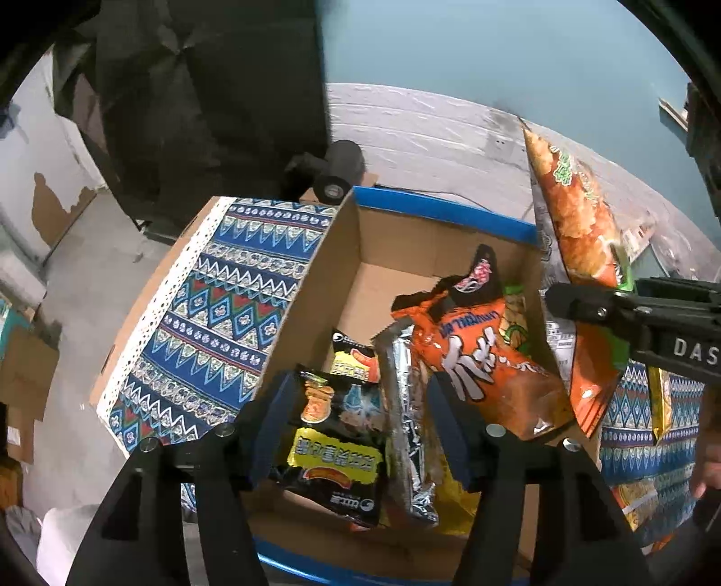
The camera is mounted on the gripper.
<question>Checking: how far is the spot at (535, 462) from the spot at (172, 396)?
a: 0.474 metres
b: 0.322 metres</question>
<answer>b</answer>
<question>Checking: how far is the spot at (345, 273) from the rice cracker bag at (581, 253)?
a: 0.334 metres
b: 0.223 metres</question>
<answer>b</answer>
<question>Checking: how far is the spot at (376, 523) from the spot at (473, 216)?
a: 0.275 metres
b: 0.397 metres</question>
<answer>a</answer>
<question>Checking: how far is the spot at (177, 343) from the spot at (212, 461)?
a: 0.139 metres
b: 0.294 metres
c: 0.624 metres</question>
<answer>b</answer>
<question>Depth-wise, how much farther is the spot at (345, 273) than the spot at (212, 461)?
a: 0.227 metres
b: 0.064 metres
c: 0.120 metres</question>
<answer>a</answer>
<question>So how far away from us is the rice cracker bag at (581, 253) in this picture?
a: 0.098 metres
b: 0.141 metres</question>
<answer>a</answer>
